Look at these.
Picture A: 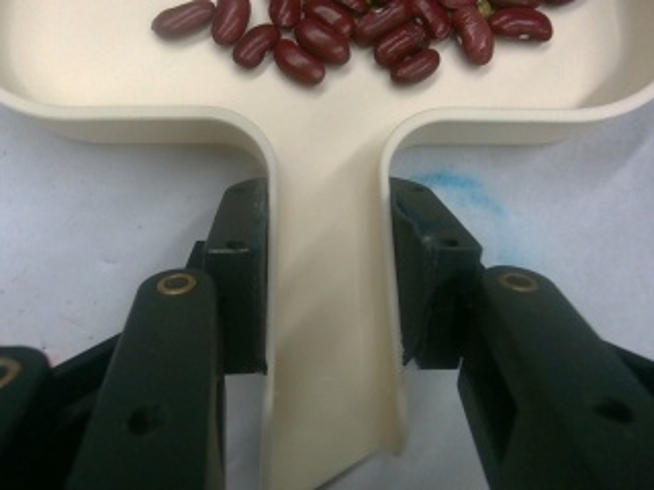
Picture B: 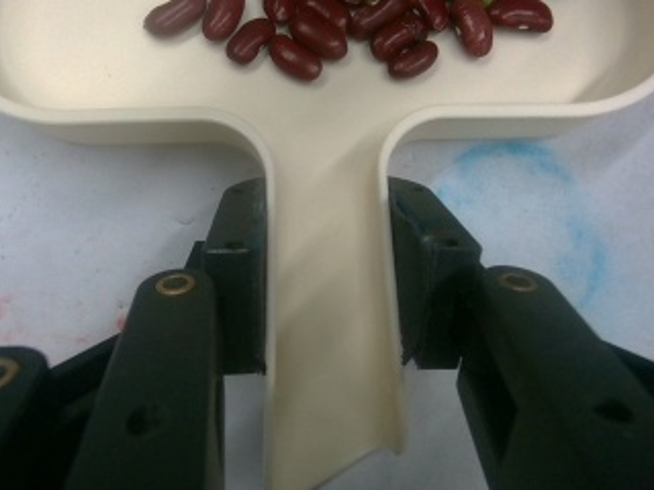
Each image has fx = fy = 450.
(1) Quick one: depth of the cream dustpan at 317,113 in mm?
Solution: about 107 millimeters
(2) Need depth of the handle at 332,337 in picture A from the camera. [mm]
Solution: about 97 millimeters
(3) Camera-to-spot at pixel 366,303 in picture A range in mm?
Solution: about 99 millimeters
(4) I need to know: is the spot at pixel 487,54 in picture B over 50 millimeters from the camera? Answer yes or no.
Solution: yes
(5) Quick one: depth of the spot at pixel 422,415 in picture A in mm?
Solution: about 103 millimeters
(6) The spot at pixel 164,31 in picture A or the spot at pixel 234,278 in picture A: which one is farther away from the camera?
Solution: the spot at pixel 164,31 in picture A
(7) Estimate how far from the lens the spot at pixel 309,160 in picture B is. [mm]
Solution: about 105 millimeters
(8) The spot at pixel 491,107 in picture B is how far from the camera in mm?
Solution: about 96 millimeters
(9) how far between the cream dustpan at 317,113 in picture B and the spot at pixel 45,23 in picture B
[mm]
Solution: about 72 millimeters
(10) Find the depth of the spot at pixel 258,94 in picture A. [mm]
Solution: about 108 millimeters
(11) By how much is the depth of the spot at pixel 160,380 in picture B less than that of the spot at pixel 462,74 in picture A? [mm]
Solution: 63 millimeters
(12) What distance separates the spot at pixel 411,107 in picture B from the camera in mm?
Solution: about 110 millimeters
